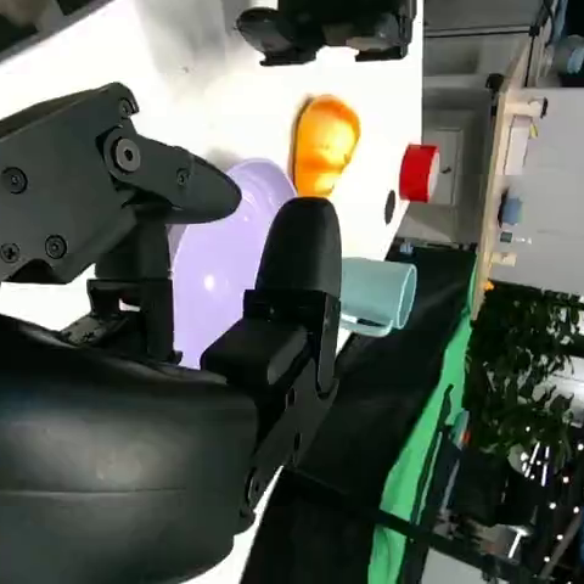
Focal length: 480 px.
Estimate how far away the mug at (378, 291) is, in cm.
58.4
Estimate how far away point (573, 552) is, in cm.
416.3
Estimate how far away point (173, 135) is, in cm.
29.8
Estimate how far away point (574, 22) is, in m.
2.128
